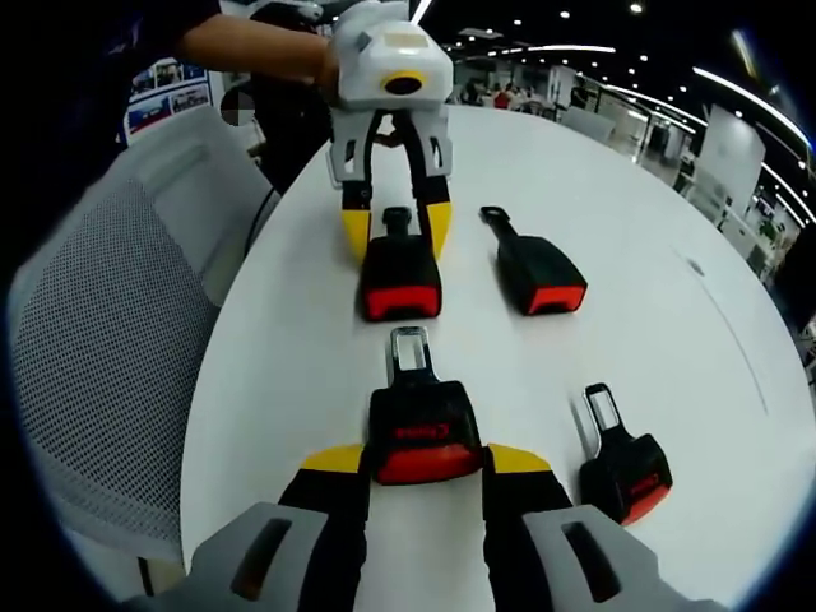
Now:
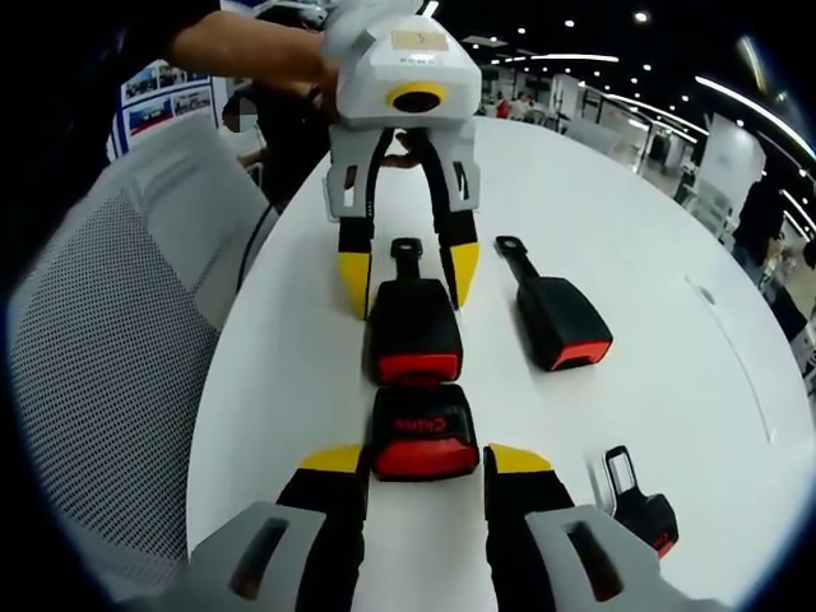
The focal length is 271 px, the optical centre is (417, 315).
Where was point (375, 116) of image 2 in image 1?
[370, 98]
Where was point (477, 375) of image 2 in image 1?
[459, 320]
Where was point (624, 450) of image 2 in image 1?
[605, 388]
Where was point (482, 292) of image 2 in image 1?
[467, 254]
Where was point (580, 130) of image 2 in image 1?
[575, 119]
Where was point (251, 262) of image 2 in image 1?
[256, 236]
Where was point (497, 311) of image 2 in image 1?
[482, 270]
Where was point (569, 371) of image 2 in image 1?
[547, 317]
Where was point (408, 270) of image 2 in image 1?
[397, 229]
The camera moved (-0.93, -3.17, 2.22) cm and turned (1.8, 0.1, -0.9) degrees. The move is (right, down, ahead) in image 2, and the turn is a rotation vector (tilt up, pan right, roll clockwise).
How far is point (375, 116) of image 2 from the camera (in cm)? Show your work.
In image 1: (370, 98)
Lens distortion: too large to triangulate
Estimated depth: about 12.2 cm
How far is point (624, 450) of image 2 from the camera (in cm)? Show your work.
In image 1: (605, 388)
Lens distortion: too large to triangulate
Estimated depth: about 12.0 cm
